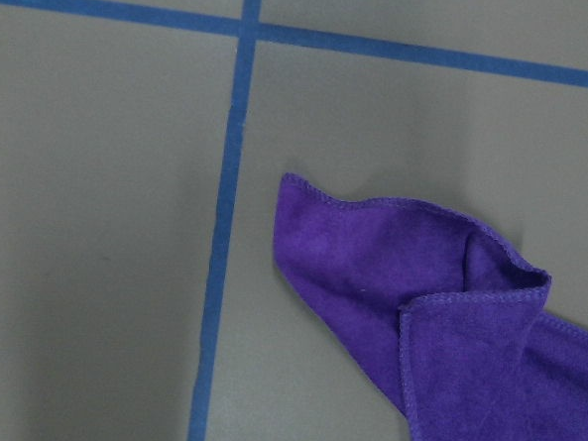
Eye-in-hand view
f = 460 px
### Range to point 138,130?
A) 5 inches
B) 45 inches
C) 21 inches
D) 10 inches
D

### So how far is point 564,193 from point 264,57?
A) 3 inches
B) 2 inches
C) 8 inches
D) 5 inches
C

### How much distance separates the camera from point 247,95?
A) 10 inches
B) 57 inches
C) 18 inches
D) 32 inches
A

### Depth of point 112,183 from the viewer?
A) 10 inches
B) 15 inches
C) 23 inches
A

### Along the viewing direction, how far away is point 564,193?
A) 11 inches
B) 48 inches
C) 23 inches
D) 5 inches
A

